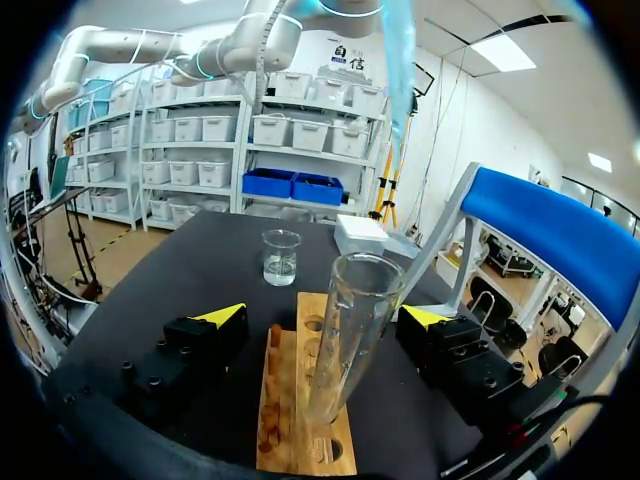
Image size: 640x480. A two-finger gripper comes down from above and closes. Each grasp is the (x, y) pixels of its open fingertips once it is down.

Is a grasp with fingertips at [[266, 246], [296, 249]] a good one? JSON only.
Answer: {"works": false, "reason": "too_narrow"}

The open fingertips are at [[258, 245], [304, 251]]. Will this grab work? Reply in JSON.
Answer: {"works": true}

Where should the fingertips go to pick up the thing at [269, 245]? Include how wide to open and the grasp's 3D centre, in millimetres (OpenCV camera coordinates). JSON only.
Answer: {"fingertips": [[255, 249], [305, 254]], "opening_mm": 86, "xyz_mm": [-76, 31, 359]}

